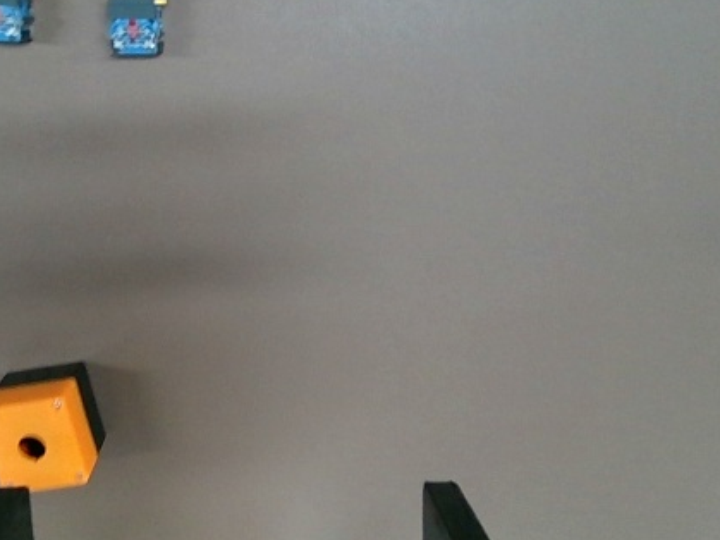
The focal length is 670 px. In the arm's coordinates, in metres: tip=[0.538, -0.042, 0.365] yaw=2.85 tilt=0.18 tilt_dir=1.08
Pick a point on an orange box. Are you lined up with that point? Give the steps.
Orange box: pixel (40, 427)
Where the gripper would land: (269, 193)
Offset right in the picture ≈ -0.180 m
Offset up in the picture ≈ -0.171 m
Picture right, in the arm's axes = (cos(yaw), sin(yaw)) = (cos(2.85), sin(2.85)) = (-0.958, 0.287)
Picture up, in the arm's axes = (-sin(yaw), cos(yaw)) = (-0.287, -0.958)
Move = offset right * picture right + offset up * picture up = -0.180 * (-0.958, 0.287) + (-0.171) * (-0.287, -0.958) = (0.222, 0.112) m
Goal = tip + move = (0.538, -0.042) + (0.222, 0.112) = (0.760, 0.070) m
Length of the move = sqrt(0.222^2 + 0.112^2) = 0.249 m
Lined up (within 0.02 m)? 0.249 >= 0.02, so no
